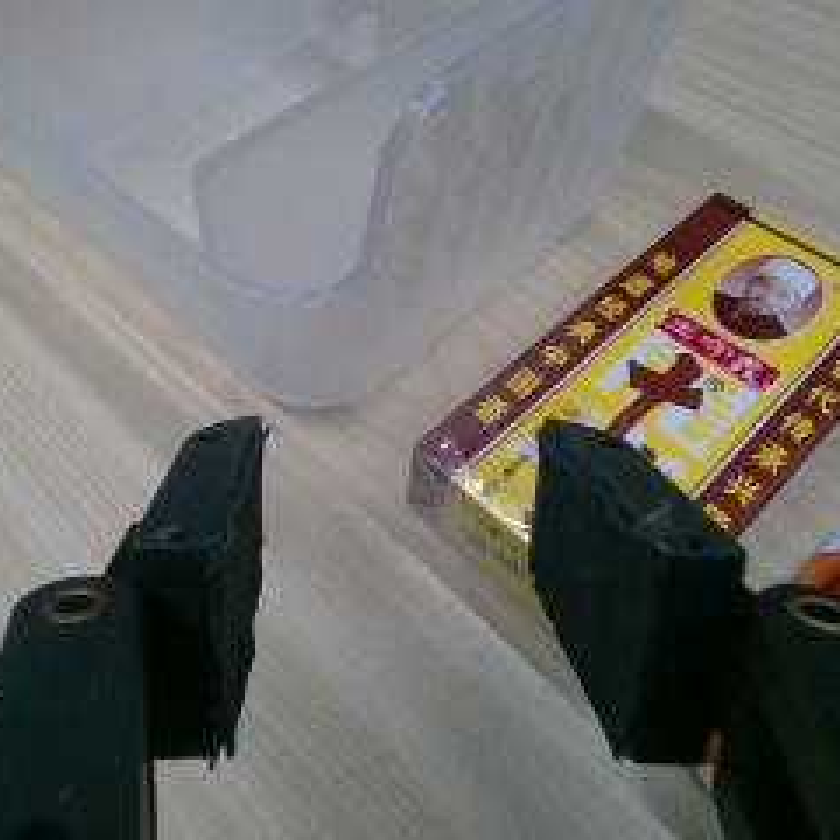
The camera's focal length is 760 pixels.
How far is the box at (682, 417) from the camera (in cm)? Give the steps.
Actual size ≈ 6.1 cm
Edges: (585, 301), (760, 510)
Size in pixels = √((760 - 585)² + (510 - 301)²) = 273 px
Depth = focal length · actual size / size in pixels = 760 · 6.1 / 273 = 17.0 cm
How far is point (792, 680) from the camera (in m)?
0.057
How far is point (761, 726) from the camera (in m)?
0.063
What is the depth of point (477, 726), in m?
0.150
